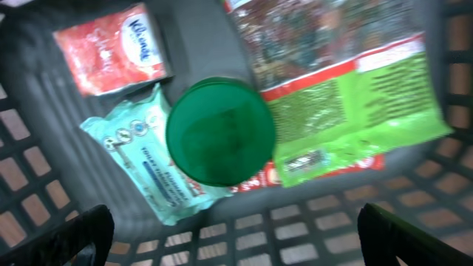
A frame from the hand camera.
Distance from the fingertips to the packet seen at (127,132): 0.135 m.
